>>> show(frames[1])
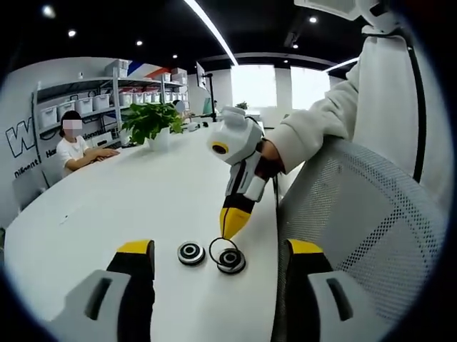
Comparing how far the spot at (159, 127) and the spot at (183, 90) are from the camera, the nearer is the spot at (159, 127).
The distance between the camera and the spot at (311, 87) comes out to 4.26 metres.
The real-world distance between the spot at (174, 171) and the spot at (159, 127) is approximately 0.36 metres.
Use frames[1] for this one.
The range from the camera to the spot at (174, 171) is 0.53 metres.
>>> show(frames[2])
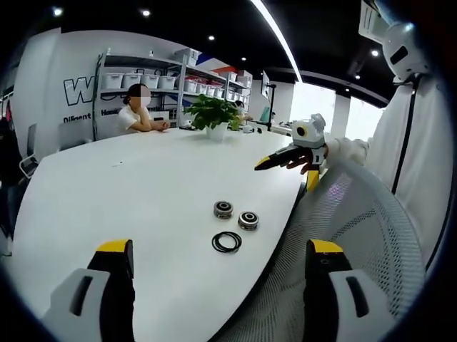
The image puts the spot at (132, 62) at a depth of 1.65 metres.
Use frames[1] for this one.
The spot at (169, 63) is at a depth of 3.64 metres.
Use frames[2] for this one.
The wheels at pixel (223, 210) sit 0.31 metres from the camera.
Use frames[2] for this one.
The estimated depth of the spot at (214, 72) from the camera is 2.92 metres.
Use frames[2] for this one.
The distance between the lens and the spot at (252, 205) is 0.37 metres.
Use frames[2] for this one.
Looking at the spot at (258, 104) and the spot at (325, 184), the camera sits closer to the spot at (325, 184).
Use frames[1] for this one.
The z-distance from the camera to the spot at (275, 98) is 4.79 metres.
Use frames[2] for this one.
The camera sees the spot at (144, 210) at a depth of 0.30 metres.
